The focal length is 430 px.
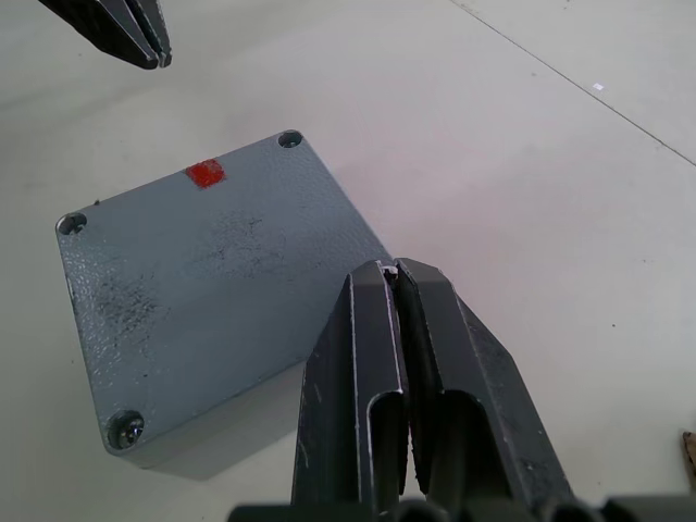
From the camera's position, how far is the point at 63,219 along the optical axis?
11.9 centimetres

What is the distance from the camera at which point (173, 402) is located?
9.1 centimetres

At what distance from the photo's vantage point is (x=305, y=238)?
0.375 feet

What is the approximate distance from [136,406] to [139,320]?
2.1cm

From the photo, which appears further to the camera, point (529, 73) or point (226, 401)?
point (529, 73)

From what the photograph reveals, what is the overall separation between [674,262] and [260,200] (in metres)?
0.164

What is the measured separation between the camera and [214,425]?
0.328 feet

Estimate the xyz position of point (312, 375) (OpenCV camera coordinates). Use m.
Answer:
(-0.006, 0.019, 0.070)

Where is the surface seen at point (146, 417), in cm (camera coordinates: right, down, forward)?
(-4.3, 3.4, 8.9)

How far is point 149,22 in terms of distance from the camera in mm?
122

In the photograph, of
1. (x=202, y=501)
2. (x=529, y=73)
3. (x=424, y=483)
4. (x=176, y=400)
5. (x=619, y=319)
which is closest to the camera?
(x=424, y=483)

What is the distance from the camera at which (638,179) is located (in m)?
0.195

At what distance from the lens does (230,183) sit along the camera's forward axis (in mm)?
126

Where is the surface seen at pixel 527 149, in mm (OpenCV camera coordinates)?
(87, -53, 207)

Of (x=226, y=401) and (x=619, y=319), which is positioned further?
(x=619, y=319)

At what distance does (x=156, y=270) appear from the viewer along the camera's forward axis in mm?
110

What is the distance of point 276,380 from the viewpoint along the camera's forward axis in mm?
96

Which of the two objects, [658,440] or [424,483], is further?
[658,440]

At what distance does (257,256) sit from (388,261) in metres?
0.034

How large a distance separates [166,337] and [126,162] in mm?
141

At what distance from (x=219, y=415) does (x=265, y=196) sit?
2.38 inches

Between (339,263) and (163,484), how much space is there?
0.085 meters

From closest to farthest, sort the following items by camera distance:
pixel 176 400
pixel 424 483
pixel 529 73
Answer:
pixel 424 483, pixel 176 400, pixel 529 73
